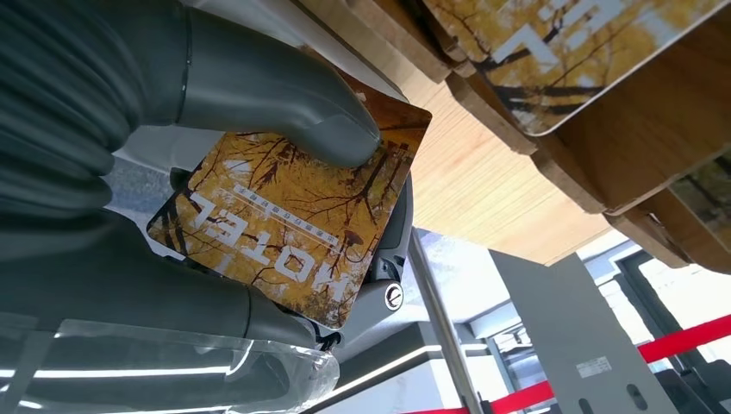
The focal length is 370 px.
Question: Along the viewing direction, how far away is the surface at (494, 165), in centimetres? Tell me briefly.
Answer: From the lens, the surface at (494, 165) is about 25.7 cm away.

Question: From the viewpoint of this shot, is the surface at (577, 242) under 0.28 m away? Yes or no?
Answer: No.

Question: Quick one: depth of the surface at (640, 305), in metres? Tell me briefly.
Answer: The depth of the surface at (640, 305) is 2.738 m.

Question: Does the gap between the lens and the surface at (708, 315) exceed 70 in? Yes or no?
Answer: Yes.

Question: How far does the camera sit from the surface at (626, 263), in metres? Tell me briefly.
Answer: From the lens, the surface at (626, 263) is about 2.875 m away.

